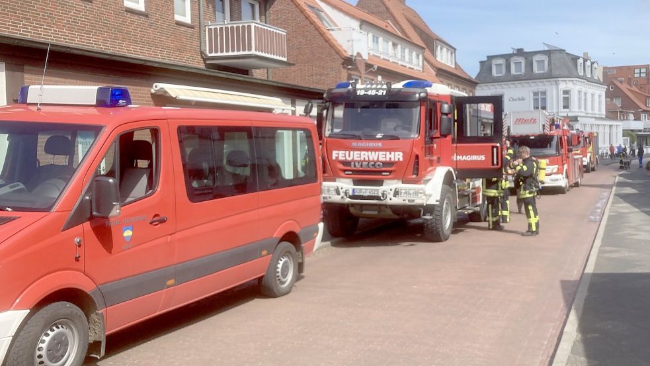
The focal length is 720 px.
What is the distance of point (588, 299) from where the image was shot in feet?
26.1

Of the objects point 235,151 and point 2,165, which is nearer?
point 2,165

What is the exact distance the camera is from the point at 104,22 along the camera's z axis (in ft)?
55.0

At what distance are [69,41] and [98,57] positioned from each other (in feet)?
5.22

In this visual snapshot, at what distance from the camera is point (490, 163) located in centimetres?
1442

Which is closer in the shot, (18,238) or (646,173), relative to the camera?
(18,238)

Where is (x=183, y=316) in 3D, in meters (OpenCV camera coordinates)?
(-1.51, 1.42, 7.70)

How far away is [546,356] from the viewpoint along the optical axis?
6.16 meters

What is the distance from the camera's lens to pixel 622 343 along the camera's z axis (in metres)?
6.28

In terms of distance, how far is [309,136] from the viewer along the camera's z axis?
9297 millimetres

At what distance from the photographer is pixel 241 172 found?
299 inches

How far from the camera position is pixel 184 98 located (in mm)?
12852

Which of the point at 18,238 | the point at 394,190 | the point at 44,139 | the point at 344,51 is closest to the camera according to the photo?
the point at 18,238

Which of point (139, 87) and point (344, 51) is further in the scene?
point (344, 51)

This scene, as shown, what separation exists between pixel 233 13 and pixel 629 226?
1388 cm

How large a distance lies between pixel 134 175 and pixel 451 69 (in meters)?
48.8

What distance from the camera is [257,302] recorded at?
8.23 metres

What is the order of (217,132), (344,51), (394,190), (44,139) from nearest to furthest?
(44,139), (217,132), (394,190), (344,51)

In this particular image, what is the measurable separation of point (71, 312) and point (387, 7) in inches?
1809

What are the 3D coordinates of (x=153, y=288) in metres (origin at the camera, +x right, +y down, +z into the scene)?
(-1.49, 0.91, 6.26)

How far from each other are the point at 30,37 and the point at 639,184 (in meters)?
23.8

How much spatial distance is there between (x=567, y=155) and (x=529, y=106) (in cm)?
4570

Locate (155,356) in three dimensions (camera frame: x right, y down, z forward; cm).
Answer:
(-144, 148, 615)
